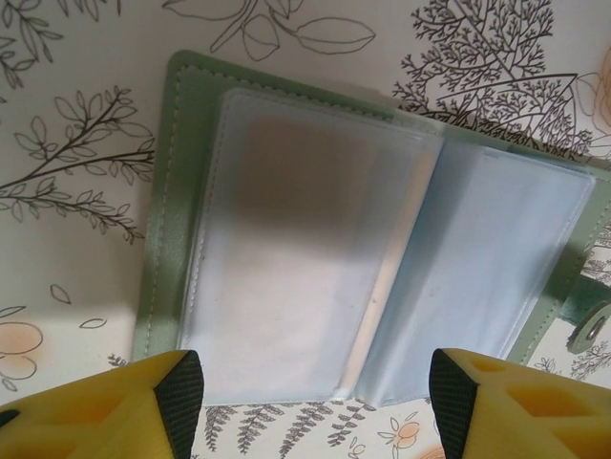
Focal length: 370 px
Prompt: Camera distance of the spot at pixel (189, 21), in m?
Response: 0.083

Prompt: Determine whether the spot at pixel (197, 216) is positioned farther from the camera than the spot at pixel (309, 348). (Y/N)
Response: N

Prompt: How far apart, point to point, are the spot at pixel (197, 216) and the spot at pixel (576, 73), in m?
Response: 0.124

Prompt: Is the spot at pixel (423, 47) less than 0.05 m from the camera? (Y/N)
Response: N

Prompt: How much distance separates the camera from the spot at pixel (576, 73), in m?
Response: 0.116

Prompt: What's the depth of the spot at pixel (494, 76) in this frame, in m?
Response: 0.109

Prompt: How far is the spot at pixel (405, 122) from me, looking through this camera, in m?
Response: 0.105

